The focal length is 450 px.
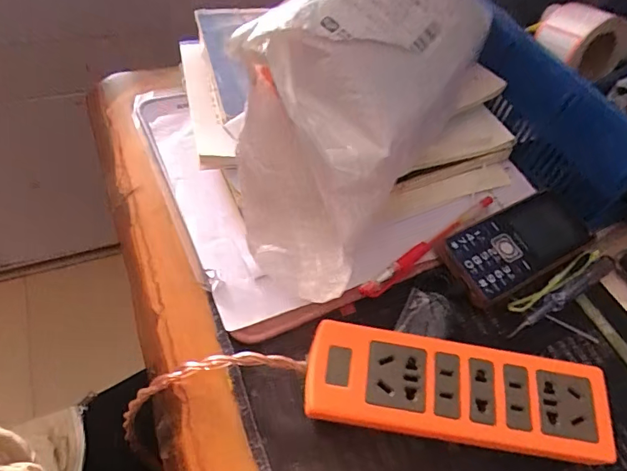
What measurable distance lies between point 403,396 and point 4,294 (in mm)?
1171

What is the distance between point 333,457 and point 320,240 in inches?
5.26

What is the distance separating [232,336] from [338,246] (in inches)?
3.61

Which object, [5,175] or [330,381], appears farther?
[5,175]

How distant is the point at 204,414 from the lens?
0.268m

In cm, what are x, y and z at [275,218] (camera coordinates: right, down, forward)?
(-2.7, -1.2, 31.3)

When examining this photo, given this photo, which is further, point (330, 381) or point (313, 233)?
point (313, 233)

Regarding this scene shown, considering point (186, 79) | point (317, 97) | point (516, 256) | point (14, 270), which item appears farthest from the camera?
point (14, 270)

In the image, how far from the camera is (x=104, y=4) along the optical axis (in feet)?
1.911

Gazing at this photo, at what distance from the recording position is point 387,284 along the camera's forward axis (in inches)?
12.76

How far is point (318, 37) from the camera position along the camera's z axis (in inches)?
11.68

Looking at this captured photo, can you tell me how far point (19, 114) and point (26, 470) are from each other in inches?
27.23

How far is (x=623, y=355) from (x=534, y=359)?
0.101 metres

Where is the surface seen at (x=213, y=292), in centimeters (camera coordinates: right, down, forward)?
(-6.8, 3.8, 30.1)

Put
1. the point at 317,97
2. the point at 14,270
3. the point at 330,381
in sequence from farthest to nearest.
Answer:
1. the point at 14,270
2. the point at 317,97
3. the point at 330,381

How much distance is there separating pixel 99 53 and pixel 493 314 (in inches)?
28.54

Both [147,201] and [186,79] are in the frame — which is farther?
[186,79]

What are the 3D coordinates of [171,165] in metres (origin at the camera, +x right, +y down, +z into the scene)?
(-0.116, -0.057, 0.364)

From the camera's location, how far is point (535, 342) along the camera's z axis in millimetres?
320

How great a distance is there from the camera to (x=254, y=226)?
301 mm

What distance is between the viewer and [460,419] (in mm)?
254

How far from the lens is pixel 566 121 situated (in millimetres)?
372

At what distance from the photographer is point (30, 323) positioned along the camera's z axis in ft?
3.686
